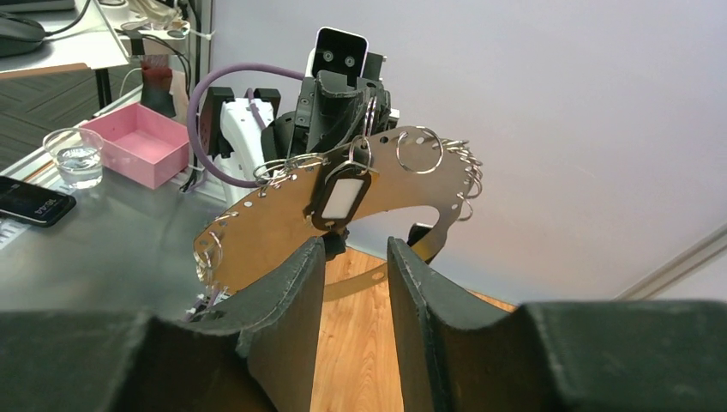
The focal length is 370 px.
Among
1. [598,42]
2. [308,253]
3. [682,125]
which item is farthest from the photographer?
[682,125]

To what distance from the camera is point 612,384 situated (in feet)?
0.10

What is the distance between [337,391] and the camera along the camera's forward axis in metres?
0.60

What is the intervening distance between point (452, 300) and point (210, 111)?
1.565 feet

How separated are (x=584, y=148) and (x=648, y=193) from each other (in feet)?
0.54

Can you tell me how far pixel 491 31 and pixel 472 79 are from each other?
7.7 centimetres

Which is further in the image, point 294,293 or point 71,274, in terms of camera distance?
point 71,274

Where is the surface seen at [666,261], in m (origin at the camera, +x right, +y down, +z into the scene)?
(0.642, 0.120, 0.762)

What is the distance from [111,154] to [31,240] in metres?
0.21

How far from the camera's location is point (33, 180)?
27.27 inches

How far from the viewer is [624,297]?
0.84m

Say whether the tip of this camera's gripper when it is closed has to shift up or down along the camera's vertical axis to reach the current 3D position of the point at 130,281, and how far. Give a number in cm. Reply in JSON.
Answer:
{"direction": "down", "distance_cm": 11.4}

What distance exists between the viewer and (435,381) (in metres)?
0.07

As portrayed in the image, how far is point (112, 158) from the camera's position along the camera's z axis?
0.74 m

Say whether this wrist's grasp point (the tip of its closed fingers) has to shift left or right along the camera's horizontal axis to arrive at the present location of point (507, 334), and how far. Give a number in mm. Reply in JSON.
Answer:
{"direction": "right", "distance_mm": 22}

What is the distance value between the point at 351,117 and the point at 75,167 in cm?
72.8

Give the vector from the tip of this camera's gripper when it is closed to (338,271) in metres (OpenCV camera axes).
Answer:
(-0.039, 0.124, 0.624)

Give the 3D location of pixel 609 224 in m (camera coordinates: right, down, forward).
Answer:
(0.500, 0.041, 0.732)

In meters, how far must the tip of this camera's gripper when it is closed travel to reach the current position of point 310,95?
0.15

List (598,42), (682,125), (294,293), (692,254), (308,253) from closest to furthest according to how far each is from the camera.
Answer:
(294,293)
(308,253)
(598,42)
(682,125)
(692,254)

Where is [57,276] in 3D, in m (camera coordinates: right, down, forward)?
(-0.489, 0.118, 0.588)

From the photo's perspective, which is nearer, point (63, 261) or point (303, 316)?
point (303, 316)

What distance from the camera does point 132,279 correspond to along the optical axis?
0.62 m

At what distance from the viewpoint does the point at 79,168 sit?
27.29 inches

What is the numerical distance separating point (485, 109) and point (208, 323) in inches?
25.24

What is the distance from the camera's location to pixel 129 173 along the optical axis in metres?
0.76
